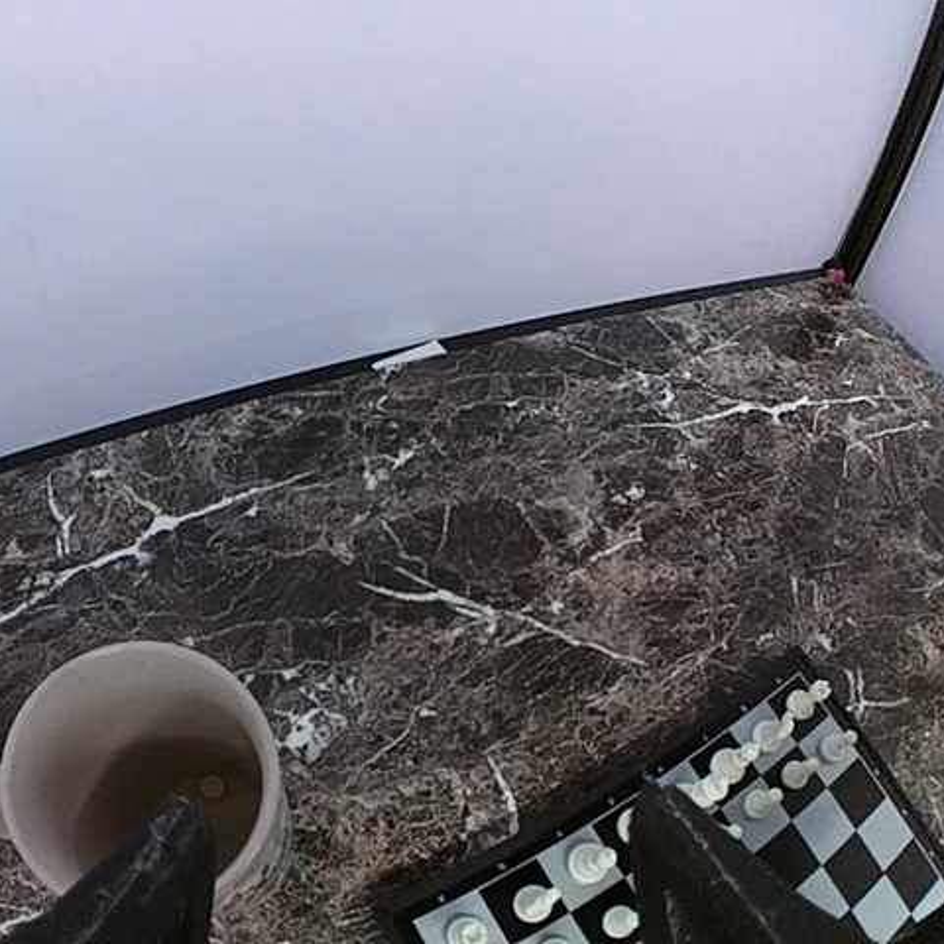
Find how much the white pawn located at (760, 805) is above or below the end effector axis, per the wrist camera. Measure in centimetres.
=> Around 18.3 cm down, I think.
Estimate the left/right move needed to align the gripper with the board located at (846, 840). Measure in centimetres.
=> Estimate: 23.2 cm to the right.
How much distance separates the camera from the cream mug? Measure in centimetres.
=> 23.7 cm.
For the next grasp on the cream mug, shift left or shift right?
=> Left!
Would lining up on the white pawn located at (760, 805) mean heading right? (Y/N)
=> Y.
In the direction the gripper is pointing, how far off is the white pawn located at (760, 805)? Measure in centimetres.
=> 13.0 cm along the approach axis.
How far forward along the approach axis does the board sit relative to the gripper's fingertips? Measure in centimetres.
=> About 10.8 cm, forward only.
